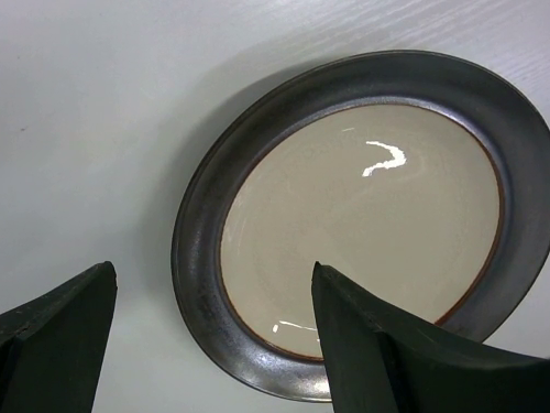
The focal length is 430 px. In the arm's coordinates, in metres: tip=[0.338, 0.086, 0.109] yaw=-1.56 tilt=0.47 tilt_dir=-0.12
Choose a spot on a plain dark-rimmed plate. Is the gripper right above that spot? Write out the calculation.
Plain dark-rimmed plate: at (446, 85)
Where the gripper would land: (207, 198)
Offset right in the image ≈ 0.118 m
Offset up in the image ≈ 0.054 m
Image right, in the arm's axes = (cos(yaw), sin(yaw)) = (cos(-1.56), sin(-1.56)) = (0.011, -1.000)
Image up, in the arm's axes = (-sin(yaw), cos(yaw)) = (1.000, 0.011)
Move = offset right × image right + offset up × image up = 0.118 × (0.011, -1.000) + 0.054 × (1.000, 0.011) = (0.055, -0.117) m
New position = tip + move = (0.338, 0.086) + (0.055, -0.117) = (0.393, -0.031) m
Length of the move = √(0.055² + (-0.117)²) = 0.129 m
Lined up (within 0.02 m)? 0.129 ≥ 0.02, so no
